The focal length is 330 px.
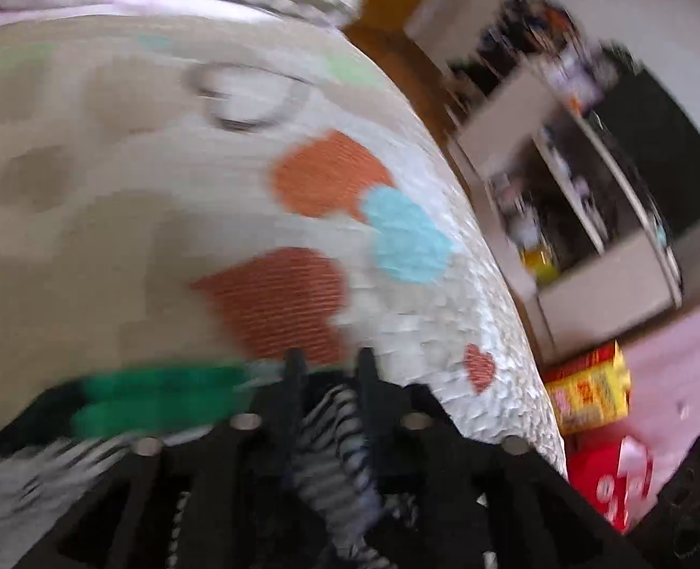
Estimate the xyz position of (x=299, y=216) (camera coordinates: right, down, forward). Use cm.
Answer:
(-3.4, -4.6, 21.8)

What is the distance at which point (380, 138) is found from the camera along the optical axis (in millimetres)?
299

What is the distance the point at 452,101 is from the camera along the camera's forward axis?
6.155 ft

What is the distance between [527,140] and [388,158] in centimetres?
126.4

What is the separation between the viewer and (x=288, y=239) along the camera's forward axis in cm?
20.6

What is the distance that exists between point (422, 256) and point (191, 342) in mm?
184

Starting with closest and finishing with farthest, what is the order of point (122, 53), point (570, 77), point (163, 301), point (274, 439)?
1. point (274, 439)
2. point (163, 301)
3. point (122, 53)
4. point (570, 77)

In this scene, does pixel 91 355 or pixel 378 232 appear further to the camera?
pixel 378 232

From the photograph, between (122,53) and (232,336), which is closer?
(232,336)

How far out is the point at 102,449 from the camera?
0.096 m

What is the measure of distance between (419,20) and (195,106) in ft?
9.710

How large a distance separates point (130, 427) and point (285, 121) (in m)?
0.251

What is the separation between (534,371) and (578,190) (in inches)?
45.95

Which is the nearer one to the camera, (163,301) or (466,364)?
(163,301)

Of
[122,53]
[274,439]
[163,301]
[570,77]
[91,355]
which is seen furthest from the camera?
[570,77]

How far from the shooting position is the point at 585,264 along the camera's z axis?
3.379ft

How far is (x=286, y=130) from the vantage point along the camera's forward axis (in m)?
0.249

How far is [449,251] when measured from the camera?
0.283 metres

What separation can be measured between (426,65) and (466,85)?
59.4 centimetres

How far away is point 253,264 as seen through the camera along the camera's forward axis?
18.9cm

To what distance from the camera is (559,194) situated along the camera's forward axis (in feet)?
4.099

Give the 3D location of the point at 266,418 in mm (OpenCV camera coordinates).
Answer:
(-22, 37, 82)

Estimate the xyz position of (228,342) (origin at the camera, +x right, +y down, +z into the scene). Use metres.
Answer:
(-0.063, 0.031, 0.164)
